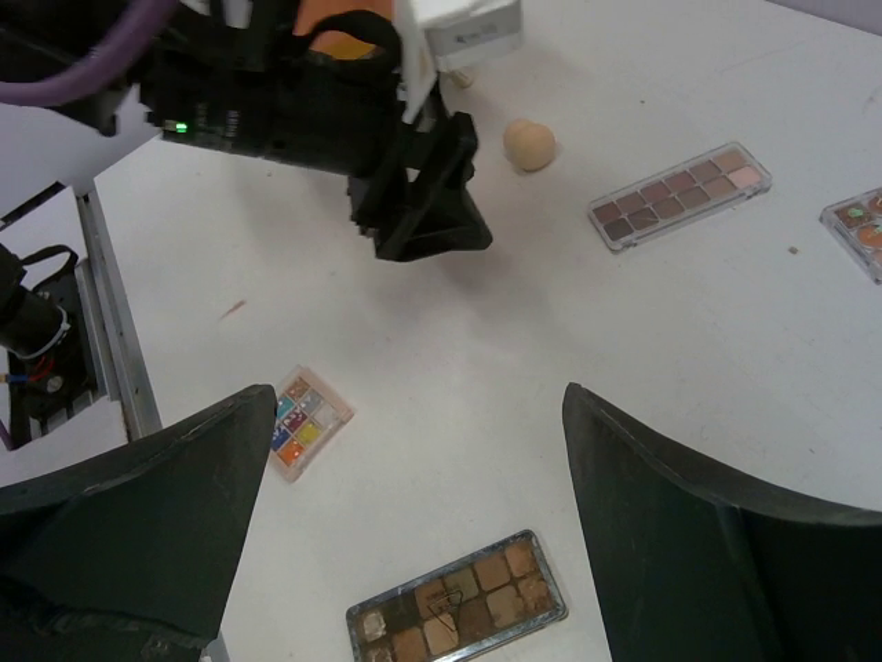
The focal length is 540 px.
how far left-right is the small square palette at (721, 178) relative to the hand Close to 227 mm right.
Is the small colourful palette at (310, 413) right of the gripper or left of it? Going by the photo, left.
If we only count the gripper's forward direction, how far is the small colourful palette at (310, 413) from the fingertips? 145 mm forward.
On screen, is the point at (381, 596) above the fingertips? No.
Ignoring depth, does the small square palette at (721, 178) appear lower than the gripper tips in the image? No.
